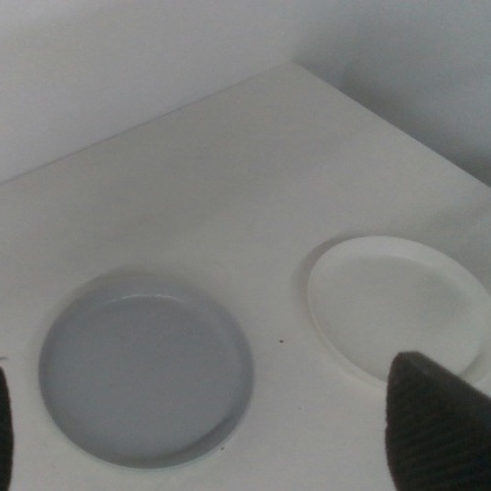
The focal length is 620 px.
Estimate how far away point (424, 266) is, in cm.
65.4
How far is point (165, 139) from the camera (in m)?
0.779
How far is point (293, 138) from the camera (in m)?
0.793
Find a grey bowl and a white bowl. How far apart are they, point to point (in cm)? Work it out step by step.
Grey bowl: pixel (145, 378), depth: about 54.9 cm
White bowl: pixel (401, 306), depth: about 61.7 cm
Difference across the image: about 25.8 cm
Depth difference = 61.7 - 54.9 = 6.8 cm
Straight-line distance = sqrt(difference across the image^2 + depth difference^2) = sqrt(25.8^2 + 6.8^2) = 26.7 cm
